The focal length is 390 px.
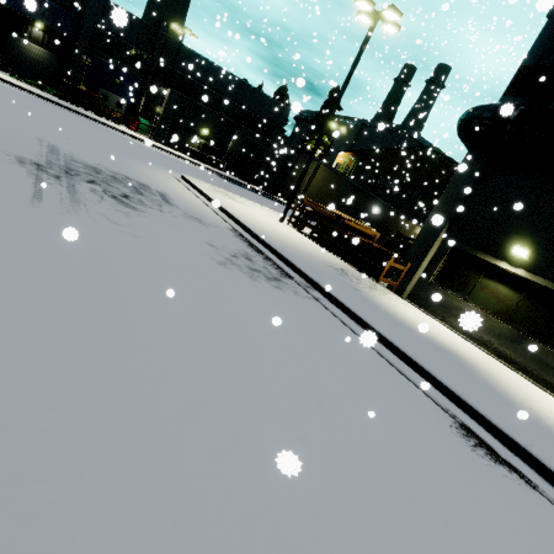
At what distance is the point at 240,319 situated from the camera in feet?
21.0

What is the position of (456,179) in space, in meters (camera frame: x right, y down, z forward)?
(6.47, -3.50, 15.68)

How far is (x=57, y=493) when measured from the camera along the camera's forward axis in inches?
87.1

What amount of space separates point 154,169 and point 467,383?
17890 mm

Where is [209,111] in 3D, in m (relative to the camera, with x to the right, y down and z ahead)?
(-6.98, -16.48, 41.02)

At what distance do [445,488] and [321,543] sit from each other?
225 cm

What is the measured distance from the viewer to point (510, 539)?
13.5 ft

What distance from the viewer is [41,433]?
2559 millimetres

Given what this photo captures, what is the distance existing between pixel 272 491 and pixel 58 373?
2104mm

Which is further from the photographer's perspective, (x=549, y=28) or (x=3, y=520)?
(x=549, y=28)

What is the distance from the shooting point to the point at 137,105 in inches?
1724

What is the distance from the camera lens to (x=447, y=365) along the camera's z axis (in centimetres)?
874

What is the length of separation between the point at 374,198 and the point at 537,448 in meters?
25.1

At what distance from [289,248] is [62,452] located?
12100 millimetres

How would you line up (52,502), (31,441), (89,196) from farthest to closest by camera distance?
1. (89,196)
2. (31,441)
3. (52,502)

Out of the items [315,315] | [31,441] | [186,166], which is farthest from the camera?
[186,166]

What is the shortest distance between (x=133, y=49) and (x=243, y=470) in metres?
49.3

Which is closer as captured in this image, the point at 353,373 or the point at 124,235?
the point at 353,373

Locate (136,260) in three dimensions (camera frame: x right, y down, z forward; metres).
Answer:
(-2.48, -0.28, 6.73)

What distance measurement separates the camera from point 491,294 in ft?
45.3

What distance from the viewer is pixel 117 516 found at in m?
2.27

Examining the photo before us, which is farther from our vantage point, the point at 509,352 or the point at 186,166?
the point at 186,166

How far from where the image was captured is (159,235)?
8970 millimetres
